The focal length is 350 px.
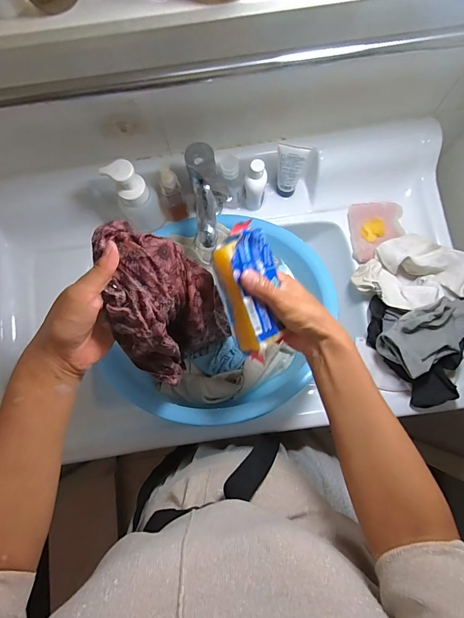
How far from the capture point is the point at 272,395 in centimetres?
47.8

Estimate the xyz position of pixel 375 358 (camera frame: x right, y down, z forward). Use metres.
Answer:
(0.244, 0.084, 0.587)

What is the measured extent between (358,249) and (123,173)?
0.415m

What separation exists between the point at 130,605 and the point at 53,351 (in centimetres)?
19.3

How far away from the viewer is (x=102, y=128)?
52.0 centimetres

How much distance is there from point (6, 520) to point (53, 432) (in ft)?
0.246

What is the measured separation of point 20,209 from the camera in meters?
0.608

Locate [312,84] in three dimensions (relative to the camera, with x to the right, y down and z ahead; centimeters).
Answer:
(12.4, -34.6, 53.2)

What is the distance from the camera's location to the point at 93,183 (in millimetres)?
605

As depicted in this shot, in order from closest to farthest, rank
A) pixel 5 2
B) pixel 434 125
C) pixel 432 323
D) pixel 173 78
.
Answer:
pixel 5 2 < pixel 173 78 < pixel 432 323 < pixel 434 125

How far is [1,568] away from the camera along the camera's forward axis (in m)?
0.286

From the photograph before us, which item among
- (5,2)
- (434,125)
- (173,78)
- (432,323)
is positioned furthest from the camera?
(434,125)

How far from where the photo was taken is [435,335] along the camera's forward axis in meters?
0.530

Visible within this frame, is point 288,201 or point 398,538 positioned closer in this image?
point 398,538

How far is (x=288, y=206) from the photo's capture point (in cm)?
66.4

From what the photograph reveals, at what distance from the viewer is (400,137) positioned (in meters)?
0.599

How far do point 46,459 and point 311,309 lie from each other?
291 millimetres

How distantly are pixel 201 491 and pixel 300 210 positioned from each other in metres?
0.502

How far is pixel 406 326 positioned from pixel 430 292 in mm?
76

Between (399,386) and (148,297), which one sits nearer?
(148,297)

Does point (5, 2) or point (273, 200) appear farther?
point (273, 200)

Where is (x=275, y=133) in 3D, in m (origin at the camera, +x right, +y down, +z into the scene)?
(0.075, -0.301, 0.591)

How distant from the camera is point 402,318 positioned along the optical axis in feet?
1.842
